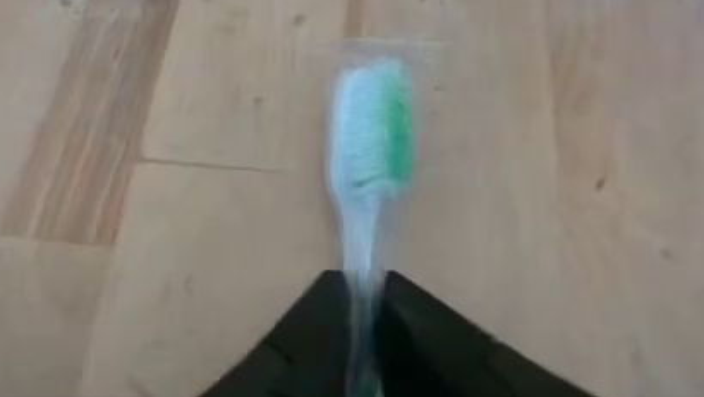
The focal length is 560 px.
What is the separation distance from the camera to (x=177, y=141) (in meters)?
0.12

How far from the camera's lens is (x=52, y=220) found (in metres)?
0.11

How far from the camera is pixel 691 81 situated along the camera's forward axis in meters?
0.13

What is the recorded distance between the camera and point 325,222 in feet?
0.38

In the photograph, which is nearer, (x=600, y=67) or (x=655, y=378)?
(x=655, y=378)

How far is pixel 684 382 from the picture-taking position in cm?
10.7

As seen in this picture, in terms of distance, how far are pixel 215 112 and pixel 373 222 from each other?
0.04m

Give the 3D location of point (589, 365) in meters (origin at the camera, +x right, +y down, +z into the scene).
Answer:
(0.044, 0.031, 0.108)

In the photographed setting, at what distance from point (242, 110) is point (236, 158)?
1.2cm

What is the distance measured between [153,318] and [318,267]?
3.4cm

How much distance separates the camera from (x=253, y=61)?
0.13 metres

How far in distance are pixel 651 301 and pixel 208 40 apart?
0.11m

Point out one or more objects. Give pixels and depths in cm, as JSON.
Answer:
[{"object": "wrapped green toothbrush", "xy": [373, 126], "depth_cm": 11.8}]

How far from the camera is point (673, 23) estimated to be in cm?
13.9

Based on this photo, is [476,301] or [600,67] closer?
[476,301]

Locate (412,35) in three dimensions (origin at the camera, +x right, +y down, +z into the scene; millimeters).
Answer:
(14, -39, 135)

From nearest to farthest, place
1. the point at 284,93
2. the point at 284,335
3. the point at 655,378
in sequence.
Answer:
the point at 284,335 → the point at 655,378 → the point at 284,93

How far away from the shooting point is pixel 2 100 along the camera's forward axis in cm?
12.4
